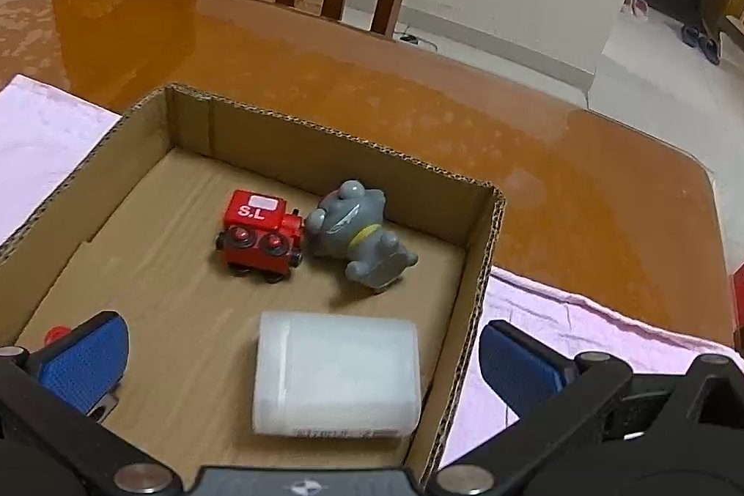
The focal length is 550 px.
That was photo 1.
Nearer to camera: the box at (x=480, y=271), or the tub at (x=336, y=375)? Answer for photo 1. tub
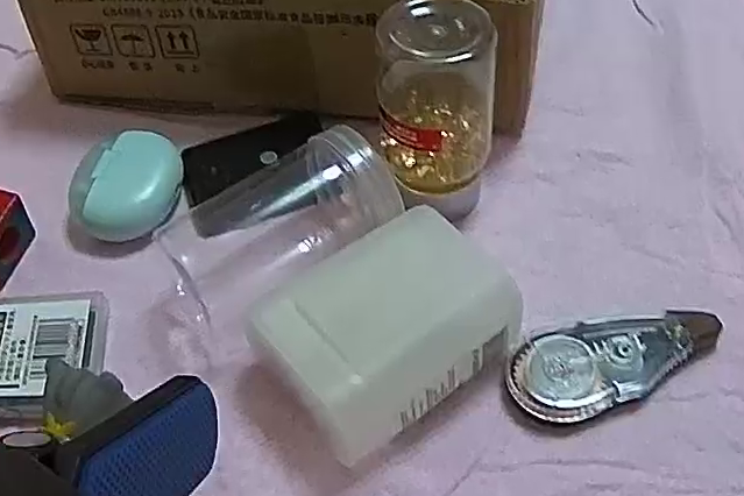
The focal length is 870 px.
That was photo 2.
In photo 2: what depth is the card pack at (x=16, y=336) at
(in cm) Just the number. 30.7
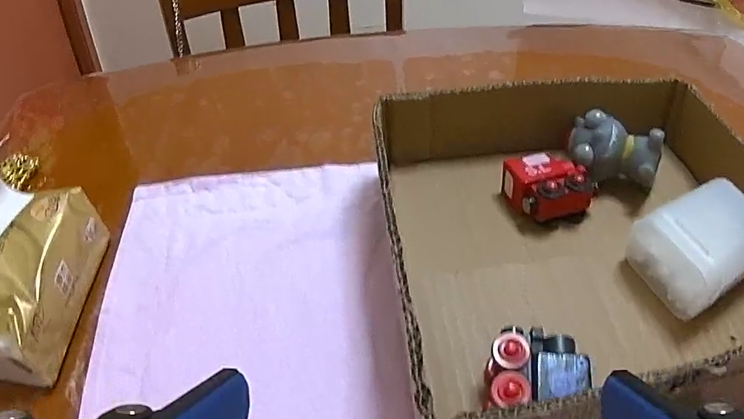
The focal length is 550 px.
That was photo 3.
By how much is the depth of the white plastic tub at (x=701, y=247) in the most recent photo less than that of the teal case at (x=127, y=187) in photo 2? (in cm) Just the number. 6.7
